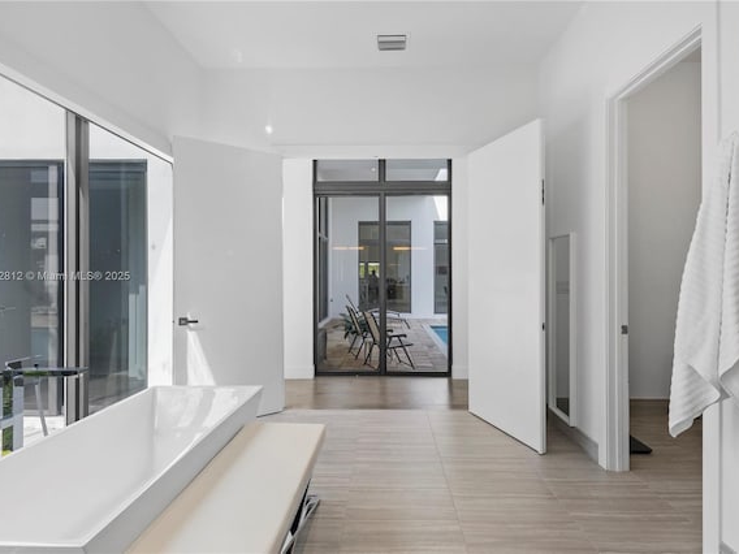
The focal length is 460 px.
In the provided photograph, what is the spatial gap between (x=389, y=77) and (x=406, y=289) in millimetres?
2350

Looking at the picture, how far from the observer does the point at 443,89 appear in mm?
4080

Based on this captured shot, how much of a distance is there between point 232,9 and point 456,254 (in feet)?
10.6

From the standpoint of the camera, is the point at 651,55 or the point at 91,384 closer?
the point at 651,55

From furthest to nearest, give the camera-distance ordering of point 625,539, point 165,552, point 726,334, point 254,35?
point 254,35, point 625,539, point 726,334, point 165,552

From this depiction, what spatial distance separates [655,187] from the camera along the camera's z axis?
416 cm

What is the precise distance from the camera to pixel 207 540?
50.4 inches

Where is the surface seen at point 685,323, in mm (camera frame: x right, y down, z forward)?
(1225, 179, 1751)

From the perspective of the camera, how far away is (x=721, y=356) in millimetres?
1602

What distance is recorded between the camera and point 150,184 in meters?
3.55

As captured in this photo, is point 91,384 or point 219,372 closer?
point 91,384

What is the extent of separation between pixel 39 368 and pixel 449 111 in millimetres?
3561

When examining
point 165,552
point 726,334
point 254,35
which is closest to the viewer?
point 165,552

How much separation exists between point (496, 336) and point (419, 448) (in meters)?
1.08

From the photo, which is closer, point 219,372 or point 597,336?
point 597,336

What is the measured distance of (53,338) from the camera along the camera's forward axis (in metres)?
2.65

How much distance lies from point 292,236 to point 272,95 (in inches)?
67.5

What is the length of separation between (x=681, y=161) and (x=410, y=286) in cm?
293

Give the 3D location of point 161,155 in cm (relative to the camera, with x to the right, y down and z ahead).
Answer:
(-150, -88, 334)

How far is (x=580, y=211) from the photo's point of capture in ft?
10.4

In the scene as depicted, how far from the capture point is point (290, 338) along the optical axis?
539cm

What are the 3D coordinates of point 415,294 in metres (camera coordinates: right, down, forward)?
(0.54, 0.21, 5.38)

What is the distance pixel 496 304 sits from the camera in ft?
11.8
